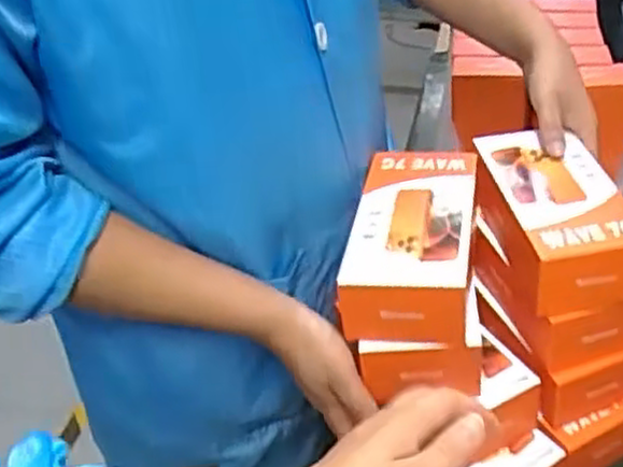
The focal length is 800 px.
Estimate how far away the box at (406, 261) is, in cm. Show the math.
Opposite edges: (404, 151), (404, 342)
True size ≈ 15.2 cm
Apparent size = 342 - 151 = 191 px
Distance = focal length · true size / apparent size = 800 · 15.2 / 191 = 63.7 cm
